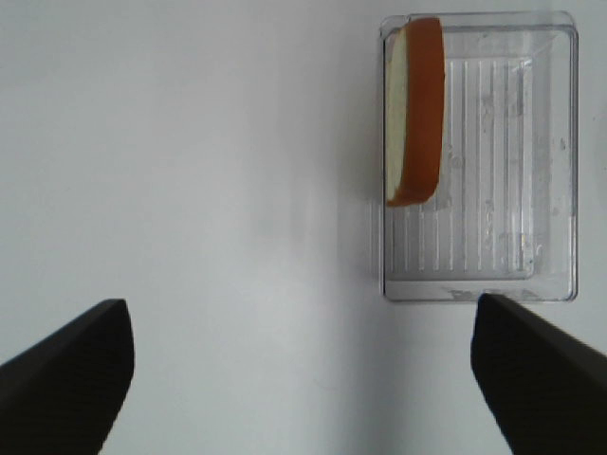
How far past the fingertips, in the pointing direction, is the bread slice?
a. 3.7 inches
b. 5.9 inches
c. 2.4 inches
b
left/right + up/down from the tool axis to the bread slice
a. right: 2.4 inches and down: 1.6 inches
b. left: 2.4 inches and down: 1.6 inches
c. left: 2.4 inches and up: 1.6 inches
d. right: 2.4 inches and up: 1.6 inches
d
